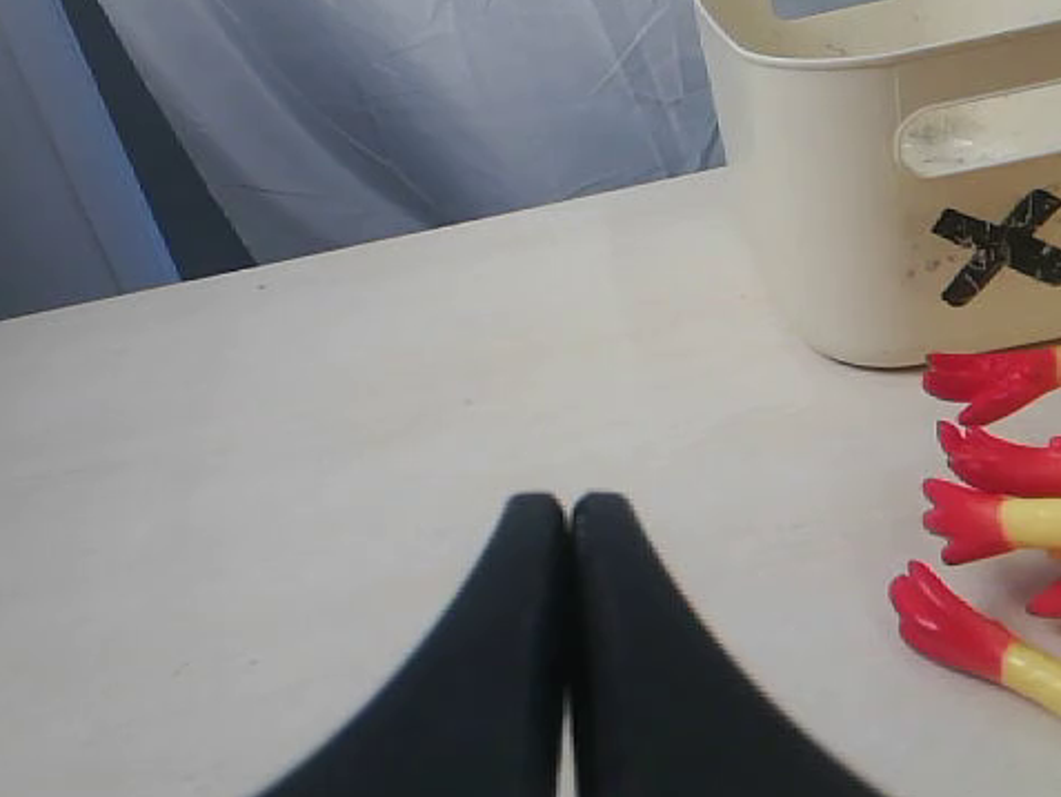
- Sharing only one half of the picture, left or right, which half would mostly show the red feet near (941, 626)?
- Right
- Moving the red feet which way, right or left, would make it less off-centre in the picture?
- Left
